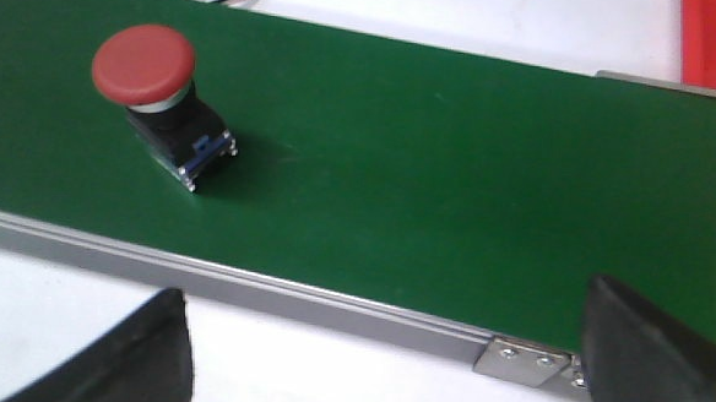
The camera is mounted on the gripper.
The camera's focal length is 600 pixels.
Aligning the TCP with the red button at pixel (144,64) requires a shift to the left.
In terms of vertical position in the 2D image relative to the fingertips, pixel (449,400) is further down.
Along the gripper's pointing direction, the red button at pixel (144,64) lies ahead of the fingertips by 12.4 centimetres.
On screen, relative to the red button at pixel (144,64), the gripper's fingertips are lower.
